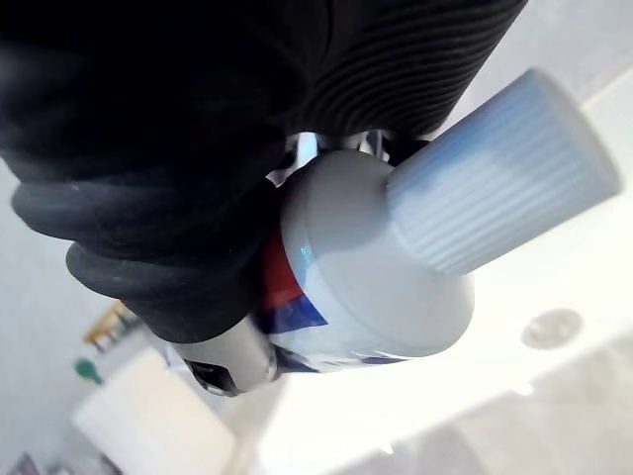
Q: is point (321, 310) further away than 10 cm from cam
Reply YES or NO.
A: NO.
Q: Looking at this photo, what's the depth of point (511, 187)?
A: Roughly 0.060 m.
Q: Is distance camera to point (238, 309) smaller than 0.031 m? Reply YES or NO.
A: NO.
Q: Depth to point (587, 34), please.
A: Roughly 0.362 m.
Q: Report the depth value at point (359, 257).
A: Roughly 0.072 m.
